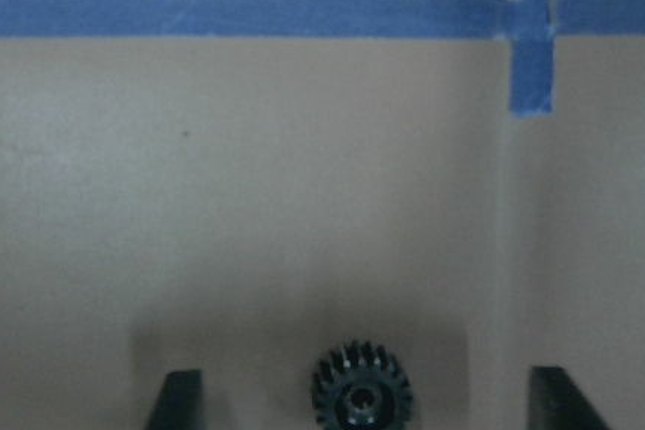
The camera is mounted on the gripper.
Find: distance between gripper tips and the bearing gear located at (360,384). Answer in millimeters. 8 millimeters.
